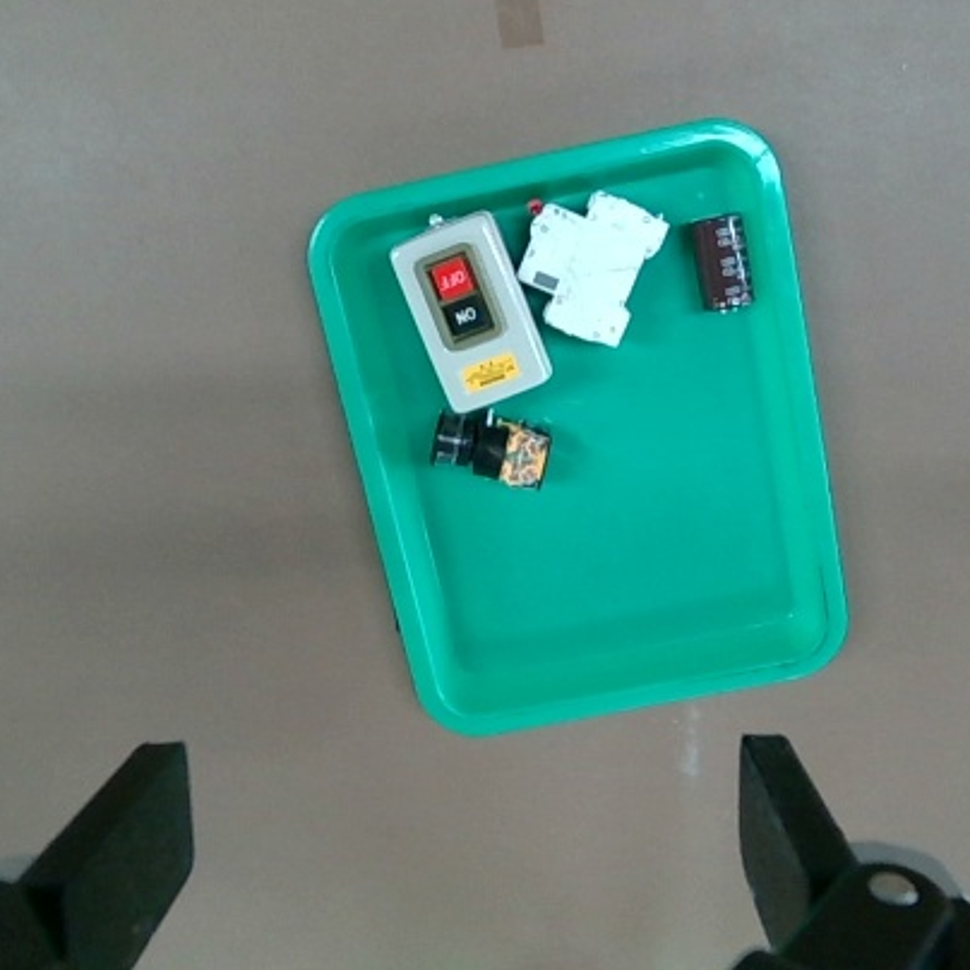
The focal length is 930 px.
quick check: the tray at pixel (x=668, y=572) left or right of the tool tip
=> The tray at pixel (x=668, y=572)? right.
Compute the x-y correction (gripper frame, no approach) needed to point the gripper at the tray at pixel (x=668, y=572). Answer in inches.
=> You'd move 3.8 in to the right and 3.1 in down.
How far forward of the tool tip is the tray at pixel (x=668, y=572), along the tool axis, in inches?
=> 16.0 in.
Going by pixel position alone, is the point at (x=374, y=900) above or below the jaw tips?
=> In the frame, the point at (x=374, y=900) is below the jaw tips.
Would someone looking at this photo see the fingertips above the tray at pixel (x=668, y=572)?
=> No.
